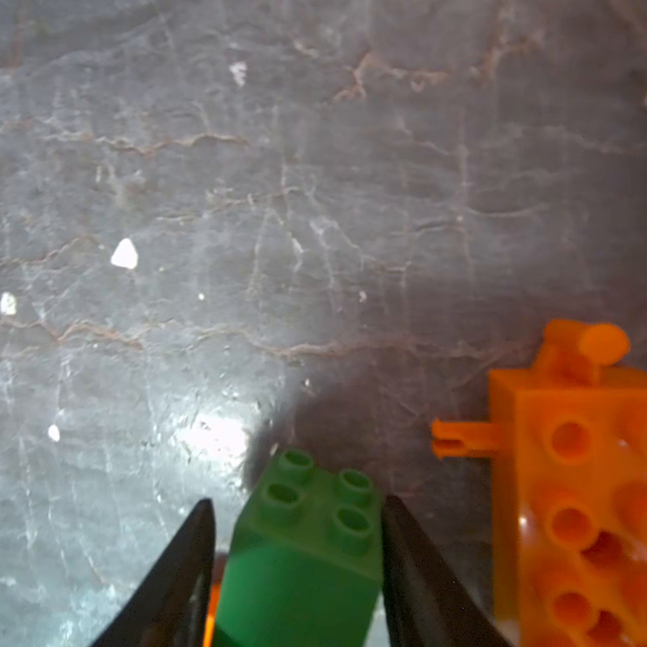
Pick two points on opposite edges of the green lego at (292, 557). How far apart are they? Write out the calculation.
True size ≈ 3.1 cm
Endpoints: (231, 541), (382, 583)
Size in the image = sqrt((382 - 231)^2 + (583 - 541)^2) = 157 px
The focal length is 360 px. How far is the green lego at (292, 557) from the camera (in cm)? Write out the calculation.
Distance = focal length * true size / size in the image = 360 * 3.1 / 157 = 7.1 cm
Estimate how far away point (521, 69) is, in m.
0.086
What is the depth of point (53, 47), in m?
0.111
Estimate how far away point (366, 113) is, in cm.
9.4
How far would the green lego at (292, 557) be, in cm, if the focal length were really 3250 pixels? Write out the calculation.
Distance = focal length * true size / size in the image = 3250 * 3.1 / 157 = 64.2 cm
